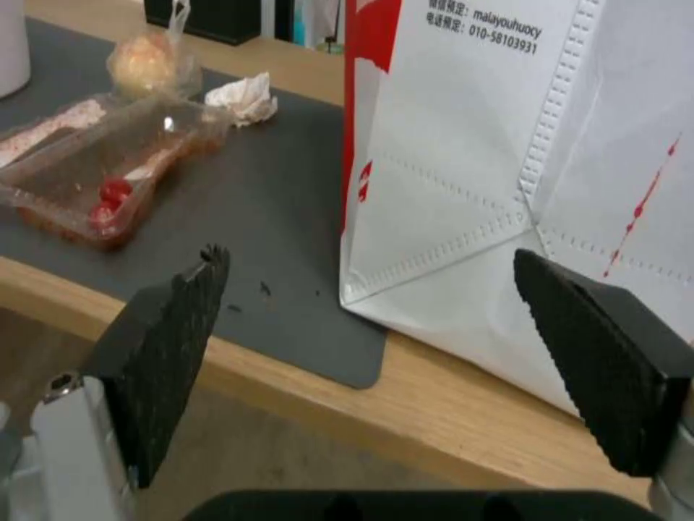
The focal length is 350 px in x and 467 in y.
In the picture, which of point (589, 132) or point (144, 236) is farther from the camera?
point (144, 236)

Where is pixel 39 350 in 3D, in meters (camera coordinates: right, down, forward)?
(-0.962, 0.207, 1.091)

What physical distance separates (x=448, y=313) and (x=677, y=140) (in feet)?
0.430

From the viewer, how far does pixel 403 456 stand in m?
0.227

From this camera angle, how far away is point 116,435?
72 millimetres

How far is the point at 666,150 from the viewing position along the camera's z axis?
16.2 centimetres

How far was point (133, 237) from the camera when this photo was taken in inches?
11.70

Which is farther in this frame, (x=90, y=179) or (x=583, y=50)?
(x=90, y=179)

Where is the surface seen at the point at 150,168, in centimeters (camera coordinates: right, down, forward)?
(-18.2, -6.4, 32.3)

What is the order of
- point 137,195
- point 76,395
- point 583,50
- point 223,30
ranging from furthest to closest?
point 223,30
point 137,195
point 583,50
point 76,395

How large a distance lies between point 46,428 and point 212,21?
0.768 m

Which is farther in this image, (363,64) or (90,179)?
(90,179)

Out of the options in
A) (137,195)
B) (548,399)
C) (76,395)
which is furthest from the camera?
(137,195)

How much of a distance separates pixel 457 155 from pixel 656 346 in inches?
5.36

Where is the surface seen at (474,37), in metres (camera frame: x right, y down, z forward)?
(0.064, -0.085, 0.176)

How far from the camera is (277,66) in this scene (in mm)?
638

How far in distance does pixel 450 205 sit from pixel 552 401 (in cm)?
12.3

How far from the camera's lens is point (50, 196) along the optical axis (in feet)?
0.960

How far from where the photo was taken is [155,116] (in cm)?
40.4

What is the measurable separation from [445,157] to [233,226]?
0.683ft

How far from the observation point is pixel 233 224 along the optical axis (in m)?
0.332

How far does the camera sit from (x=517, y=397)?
24.7 centimetres

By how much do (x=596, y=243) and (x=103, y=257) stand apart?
339 millimetres
